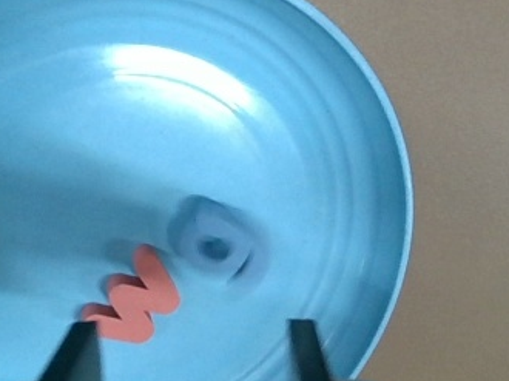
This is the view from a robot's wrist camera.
Lining up with the blue plate near 80,91 — what's the left/right and up/down move for the gripper?

left: 37 millimeters / up: 68 millimeters

Along the line the hand is pointing, how far ahead of the fingertips does the blue plate near 80,91 lie?

32 millimeters

